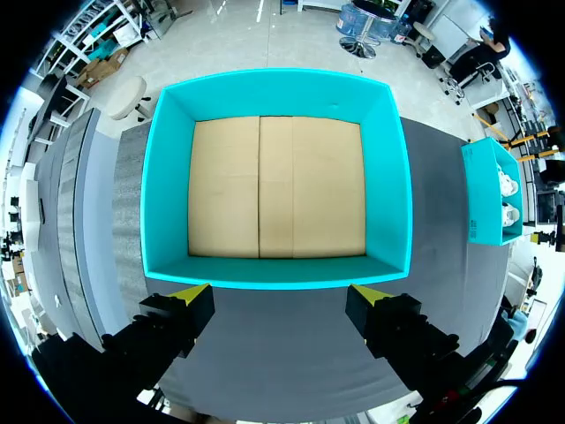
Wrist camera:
the point at (278, 204) depth estimate	34.2 centimeters
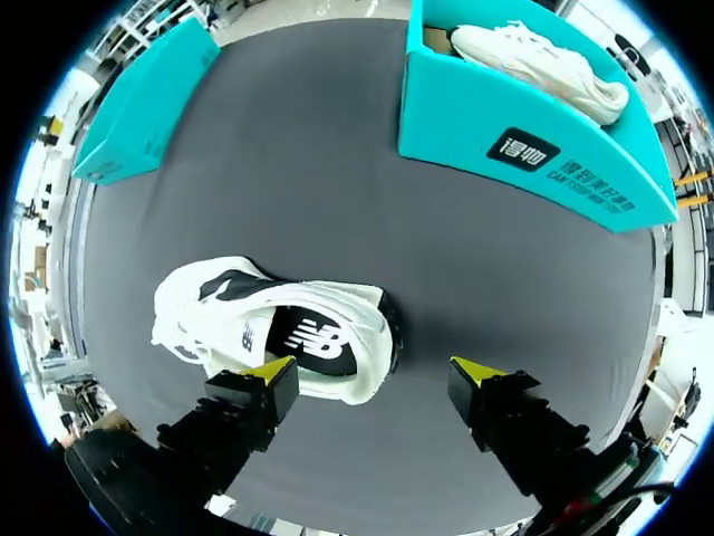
the point at (472, 283) depth estimate	22.8 centimeters
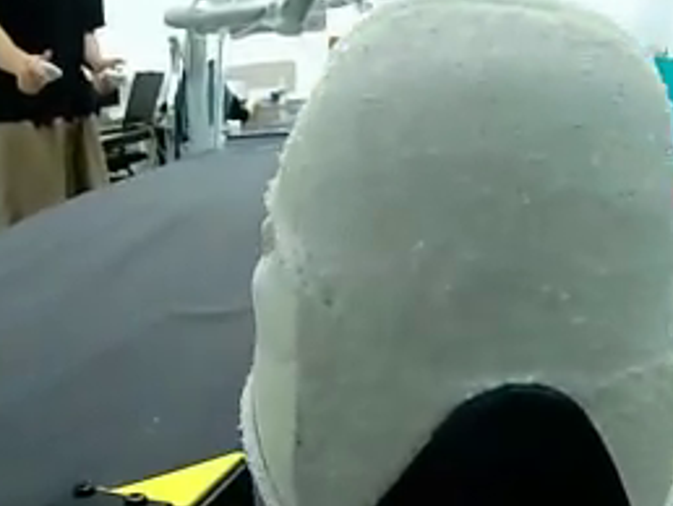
the point at (223, 3) depth estimate	193.2 centimeters
